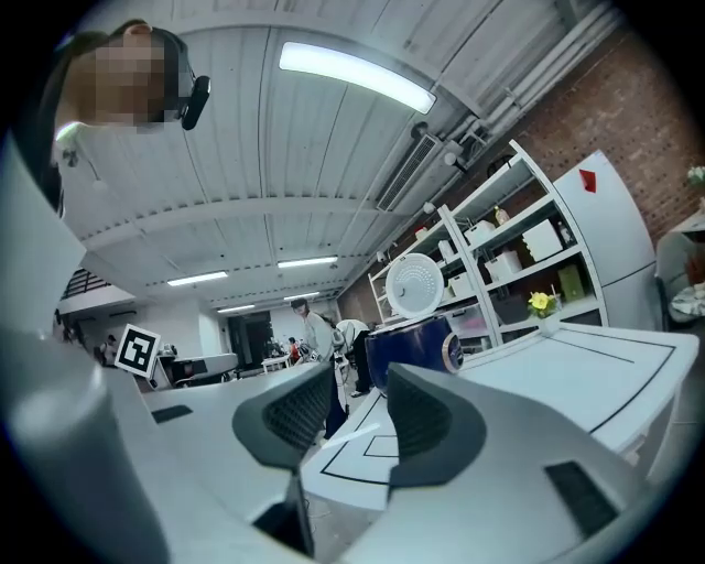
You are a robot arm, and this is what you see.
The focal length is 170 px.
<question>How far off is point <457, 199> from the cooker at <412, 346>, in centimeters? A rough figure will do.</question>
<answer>I get 242 centimeters.</answer>
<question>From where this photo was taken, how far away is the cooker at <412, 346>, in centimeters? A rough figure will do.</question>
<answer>Roughly 40 centimeters from the viewpoint.</answer>
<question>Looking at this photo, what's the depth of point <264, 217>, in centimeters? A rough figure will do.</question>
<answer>I'd say 215 centimeters.</answer>
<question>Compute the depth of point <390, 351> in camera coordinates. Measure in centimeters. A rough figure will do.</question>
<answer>42 centimeters from the camera.</answer>
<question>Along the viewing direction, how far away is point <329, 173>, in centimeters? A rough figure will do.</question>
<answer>The depth is 182 centimeters.</answer>
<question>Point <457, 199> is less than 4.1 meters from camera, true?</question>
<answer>yes</answer>
